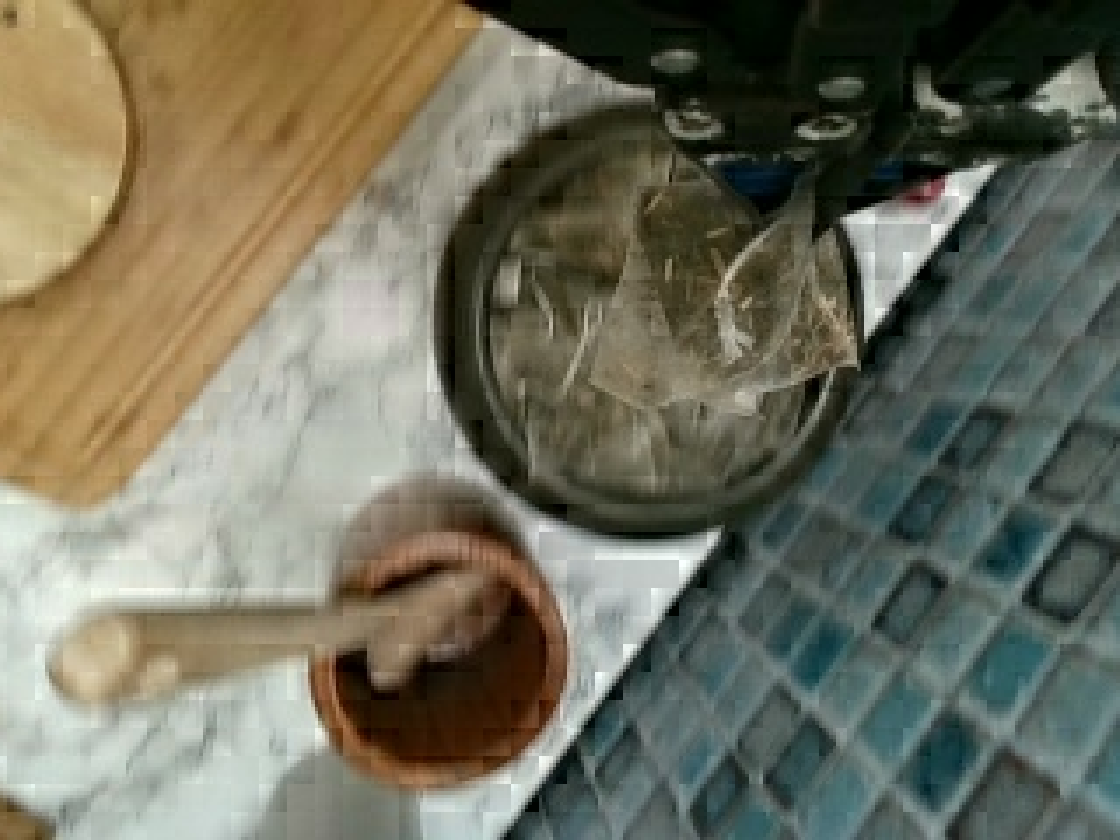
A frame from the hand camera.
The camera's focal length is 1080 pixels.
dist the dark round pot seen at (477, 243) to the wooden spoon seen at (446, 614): 15 centimeters
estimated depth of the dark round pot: 38 centimeters
